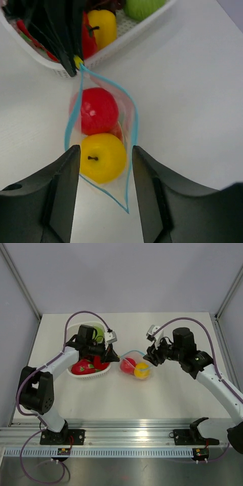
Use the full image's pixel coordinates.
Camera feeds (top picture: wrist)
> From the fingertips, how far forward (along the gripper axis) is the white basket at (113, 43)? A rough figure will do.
approximately 26 cm
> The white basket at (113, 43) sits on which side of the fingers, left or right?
right
